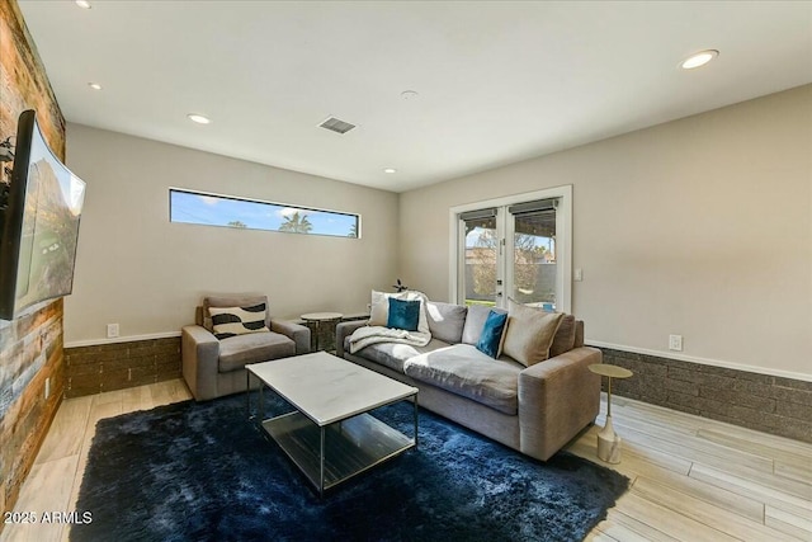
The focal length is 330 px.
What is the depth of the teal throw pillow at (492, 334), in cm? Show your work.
Endpoints: (499, 310), (487, 355)
Physical span ≈ 39.6 cm
Span in pixels = √((499 - 487)² + (355 - 310)²) = 47 px
Depth = focal length × physical span / span in pixels = 330 × 39.6 / 47 = 278.0 cm
